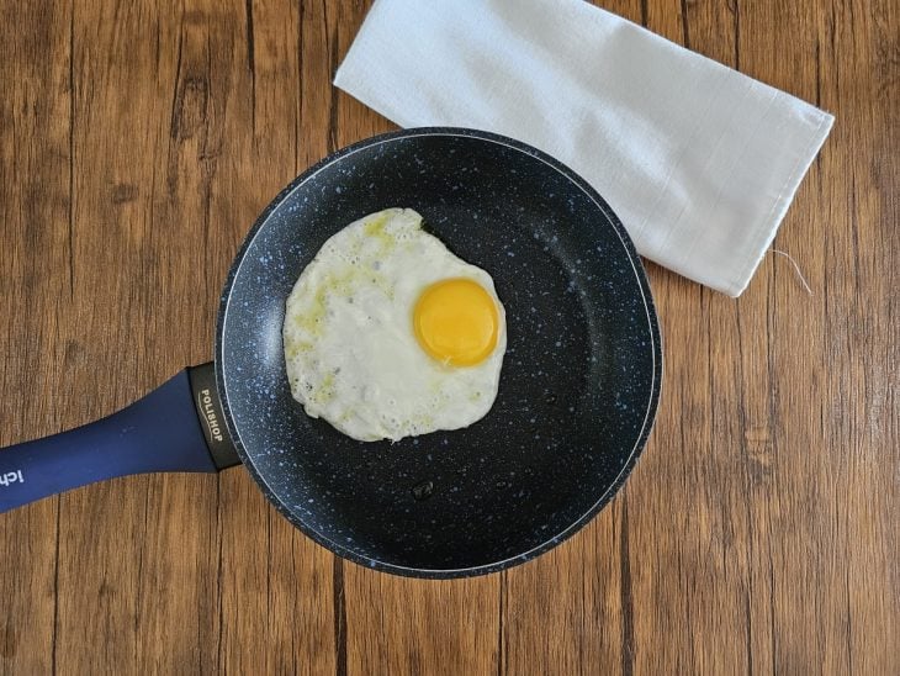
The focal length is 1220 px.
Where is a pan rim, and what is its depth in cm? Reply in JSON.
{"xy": [644, 297], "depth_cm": 56.0}
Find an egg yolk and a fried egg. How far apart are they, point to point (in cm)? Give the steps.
Egg yolk: at (456, 322), depth ≈ 57.0 cm
Fried egg: at (393, 332), depth ≈ 57.8 cm
Offset in the image plane ≈ 3.0 cm
Depth offset = 57.8 - 57.0 = 0.8 cm
Straight-line distance = √(offset in the image plane² + depth offset²) = √(3.0² + 0.8²) = 3.1 cm
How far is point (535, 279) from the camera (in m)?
0.601
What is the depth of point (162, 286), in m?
0.577
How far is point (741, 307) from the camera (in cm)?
58.5
